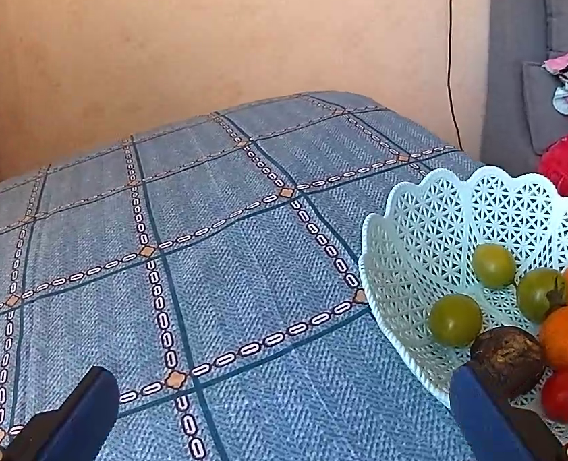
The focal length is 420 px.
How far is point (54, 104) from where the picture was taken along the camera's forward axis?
3.238 feet

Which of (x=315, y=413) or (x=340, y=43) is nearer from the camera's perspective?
(x=315, y=413)

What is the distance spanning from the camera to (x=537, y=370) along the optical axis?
169 mm

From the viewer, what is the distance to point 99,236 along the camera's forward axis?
0.345 meters

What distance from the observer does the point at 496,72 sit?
1326mm

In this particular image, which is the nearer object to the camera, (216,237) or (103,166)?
(216,237)

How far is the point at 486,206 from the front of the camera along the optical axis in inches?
10.49

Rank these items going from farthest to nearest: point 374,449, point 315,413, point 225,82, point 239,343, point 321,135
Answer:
point 225,82
point 321,135
point 239,343
point 315,413
point 374,449

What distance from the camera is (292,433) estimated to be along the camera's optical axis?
0.193 metres

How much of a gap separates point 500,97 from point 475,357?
1.481m

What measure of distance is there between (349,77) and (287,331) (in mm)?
1150

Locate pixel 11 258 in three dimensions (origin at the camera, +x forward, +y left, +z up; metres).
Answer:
(0.332, 0.258, -0.024)

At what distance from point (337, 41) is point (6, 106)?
0.985 metres

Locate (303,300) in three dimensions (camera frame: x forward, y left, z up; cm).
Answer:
(26.4, -1.2, -4.5)

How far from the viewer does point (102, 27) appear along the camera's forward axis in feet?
3.048

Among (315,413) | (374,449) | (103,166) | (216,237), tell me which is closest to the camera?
(374,449)

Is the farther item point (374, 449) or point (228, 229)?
point (228, 229)

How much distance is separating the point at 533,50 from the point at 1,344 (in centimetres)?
165.6

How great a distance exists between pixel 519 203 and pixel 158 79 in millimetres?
1030

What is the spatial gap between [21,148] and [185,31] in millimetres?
576

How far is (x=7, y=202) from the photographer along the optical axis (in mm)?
432

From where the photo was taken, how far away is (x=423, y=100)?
136.6 centimetres

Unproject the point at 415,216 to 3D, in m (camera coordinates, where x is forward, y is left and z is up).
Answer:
(0.250, -0.082, 0.010)
